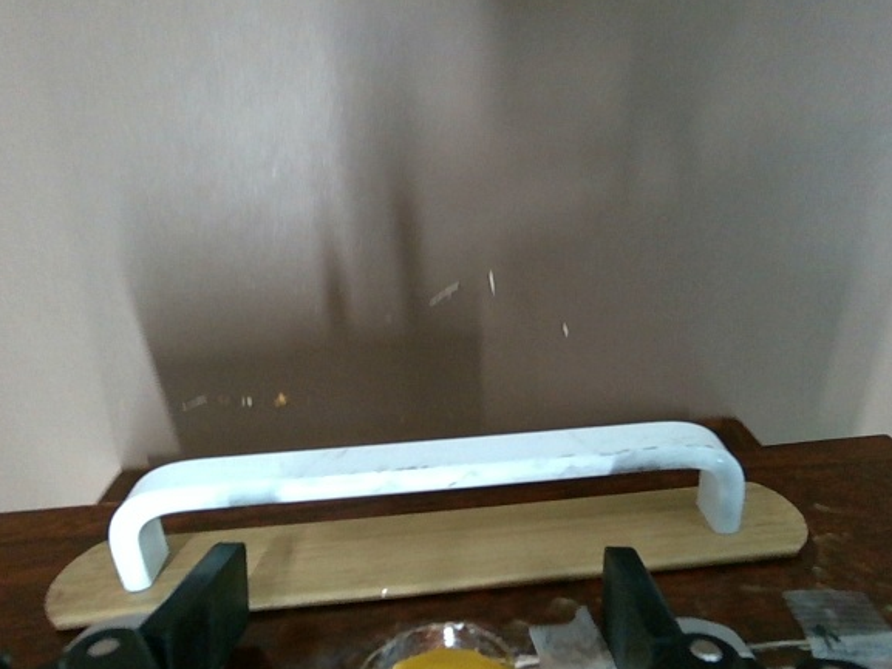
fingertip approach offset of the handle at (428, 464) ... 7 millimetres.
fingertip centering move for the handle at (428, 464) ... Right 1 millimetre, up 25 millimetres.
